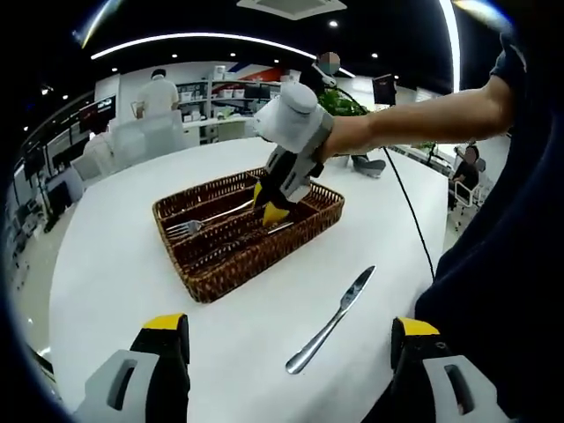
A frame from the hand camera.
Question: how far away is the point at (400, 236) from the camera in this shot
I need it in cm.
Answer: 39.2 centimetres.

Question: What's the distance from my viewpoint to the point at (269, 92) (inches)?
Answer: 149.5 inches.

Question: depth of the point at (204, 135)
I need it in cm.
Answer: 342.4 centimetres.

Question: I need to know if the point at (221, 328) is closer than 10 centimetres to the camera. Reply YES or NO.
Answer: NO.

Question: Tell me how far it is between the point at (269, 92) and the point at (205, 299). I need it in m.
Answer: 5.022 metres.

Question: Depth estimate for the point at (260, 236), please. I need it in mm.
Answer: 329 millimetres.

